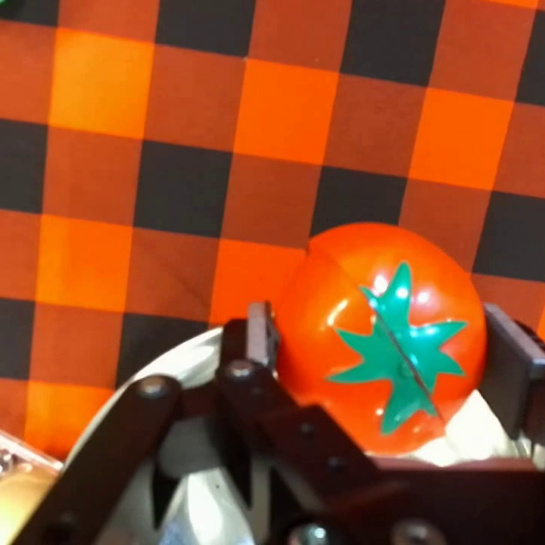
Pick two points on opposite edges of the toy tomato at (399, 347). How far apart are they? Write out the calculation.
Physical span ≈ 5.6 cm
Opposite edges: (295, 273), (467, 395)
Span in pixels = √((467 − 295)² + (395 − 273)²) = 211 px
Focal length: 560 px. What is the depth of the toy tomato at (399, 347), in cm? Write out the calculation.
Depth = focal length × physical span ÷ span in pixels = 560 × 5.6 ÷ 211 = 14.9 cm
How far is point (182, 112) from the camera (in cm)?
25.0
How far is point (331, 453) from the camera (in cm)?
9.1
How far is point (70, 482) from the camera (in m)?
0.09
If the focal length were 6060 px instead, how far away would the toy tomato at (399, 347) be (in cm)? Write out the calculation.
Depth = focal length × physical span ÷ span in pixels = 6060 × 5.6 ÷ 211 = 160.8 cm
